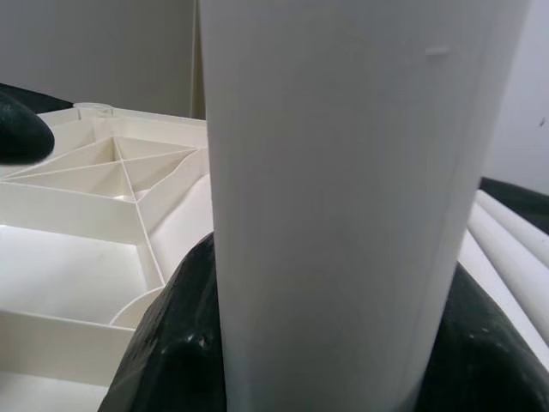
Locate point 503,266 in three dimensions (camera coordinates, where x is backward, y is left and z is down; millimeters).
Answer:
(-244, -161, 45)

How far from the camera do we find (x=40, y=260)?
0.204m

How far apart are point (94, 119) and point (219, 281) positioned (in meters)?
0.495

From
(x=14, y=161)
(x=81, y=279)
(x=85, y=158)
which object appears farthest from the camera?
(x=85, y=158)

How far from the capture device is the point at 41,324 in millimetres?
126

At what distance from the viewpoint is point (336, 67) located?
4.7 cm

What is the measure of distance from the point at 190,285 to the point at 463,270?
0.052 metres

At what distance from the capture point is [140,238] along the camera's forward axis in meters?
0.241

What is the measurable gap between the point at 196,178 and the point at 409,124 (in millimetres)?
350

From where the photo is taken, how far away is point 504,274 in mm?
235

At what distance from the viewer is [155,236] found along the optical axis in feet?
0.811

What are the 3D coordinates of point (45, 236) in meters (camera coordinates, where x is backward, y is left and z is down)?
(-0.228, 0.151, 0.023)

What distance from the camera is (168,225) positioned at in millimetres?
266

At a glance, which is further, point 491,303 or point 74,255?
point 74,255

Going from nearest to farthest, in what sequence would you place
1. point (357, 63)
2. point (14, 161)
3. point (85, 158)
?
point (357, 63), point (14, 161), point (85, 158)

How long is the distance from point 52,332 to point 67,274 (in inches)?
3.06

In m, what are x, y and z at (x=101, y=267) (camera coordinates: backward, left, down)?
(-0.205, 0.102, 0.039)

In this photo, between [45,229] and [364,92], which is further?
[45,229]

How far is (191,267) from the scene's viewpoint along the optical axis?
0.219 ft

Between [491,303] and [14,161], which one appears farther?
[14,161]

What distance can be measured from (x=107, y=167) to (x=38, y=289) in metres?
0.174

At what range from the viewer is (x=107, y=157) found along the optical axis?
1.303 ft
